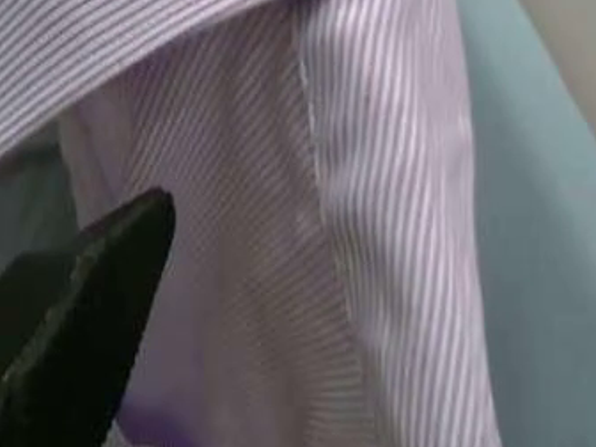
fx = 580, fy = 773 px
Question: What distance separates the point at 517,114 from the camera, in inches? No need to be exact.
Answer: approx. 27 in

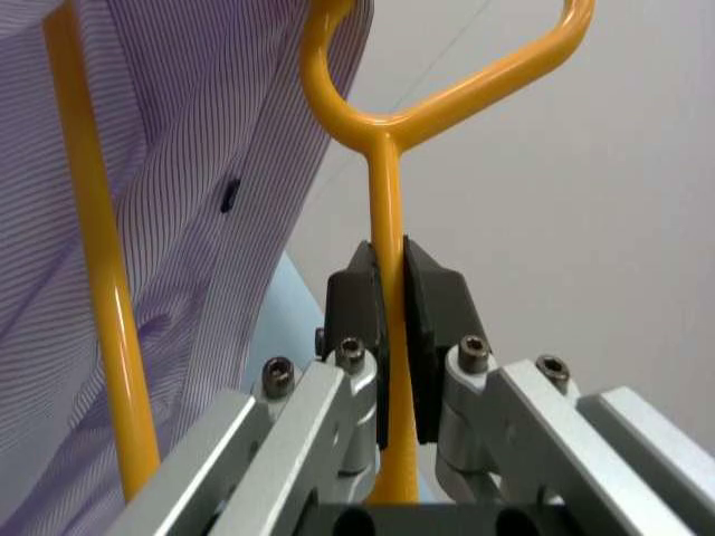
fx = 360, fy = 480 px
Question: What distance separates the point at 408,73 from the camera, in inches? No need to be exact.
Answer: approx. 24 in

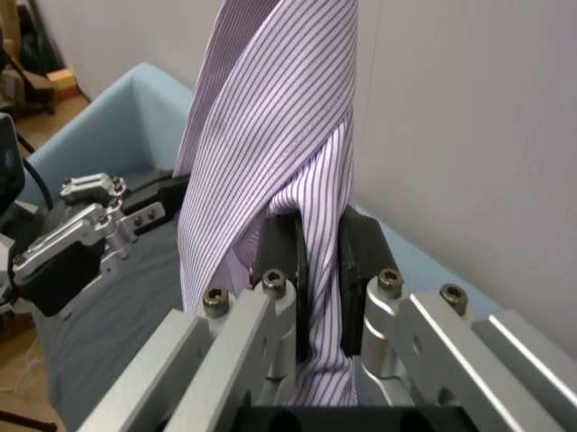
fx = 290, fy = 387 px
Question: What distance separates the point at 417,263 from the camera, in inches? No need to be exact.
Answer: approx. 27 in

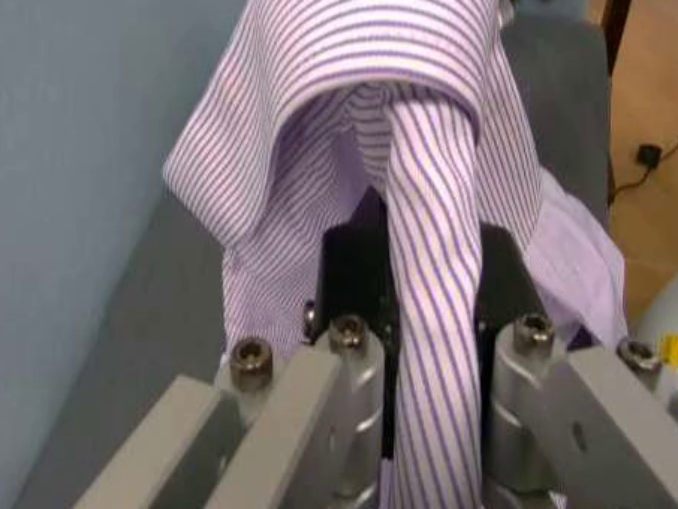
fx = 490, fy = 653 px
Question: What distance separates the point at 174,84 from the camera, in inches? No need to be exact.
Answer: approx. 29 in

